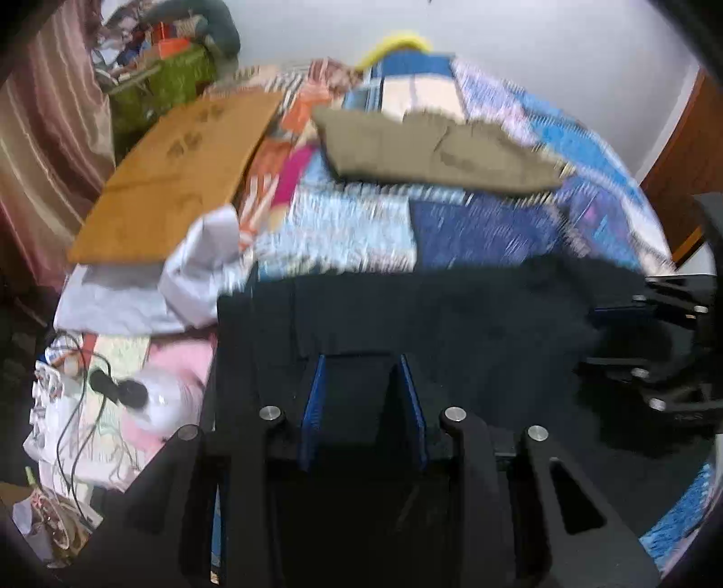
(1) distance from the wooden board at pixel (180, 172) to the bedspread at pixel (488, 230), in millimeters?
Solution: 465 millimeters
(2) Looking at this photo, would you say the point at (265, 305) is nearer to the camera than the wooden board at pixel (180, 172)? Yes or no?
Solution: yes
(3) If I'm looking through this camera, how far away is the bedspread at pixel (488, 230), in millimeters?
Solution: 265 millimeters
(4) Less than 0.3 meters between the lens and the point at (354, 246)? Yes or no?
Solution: yes
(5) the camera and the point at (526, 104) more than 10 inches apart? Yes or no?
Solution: yes
